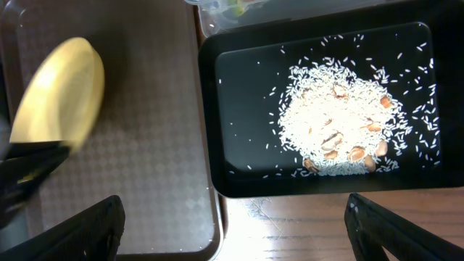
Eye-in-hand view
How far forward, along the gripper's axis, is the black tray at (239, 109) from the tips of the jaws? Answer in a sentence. The approach-axis offset between the TCP and the black tray at (239, 109) is 8.3 in.
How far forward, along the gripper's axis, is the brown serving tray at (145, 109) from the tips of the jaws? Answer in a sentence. The approach-axis offset between the TCP and the brown serving tray at (145, 109) is 9.1 in.
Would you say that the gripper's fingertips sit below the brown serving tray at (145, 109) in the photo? Yes.
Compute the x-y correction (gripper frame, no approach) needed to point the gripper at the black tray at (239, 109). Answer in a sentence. The alignment correction needed for the black tray at (239, 109) in the gripper's frame is 0.4 in right and 1.2 in down.
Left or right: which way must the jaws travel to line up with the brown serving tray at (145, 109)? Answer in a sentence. To line up with the brown serving tray at (145, 109), the gripper must shift left.
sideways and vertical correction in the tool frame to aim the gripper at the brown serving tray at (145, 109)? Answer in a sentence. To line the gripper up with the brown serving tray at (145, 109) in its own frame, it should move 4.6 in left and 1.5 in down.
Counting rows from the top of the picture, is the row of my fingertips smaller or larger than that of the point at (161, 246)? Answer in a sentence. The row number is smaller for the fingertips.
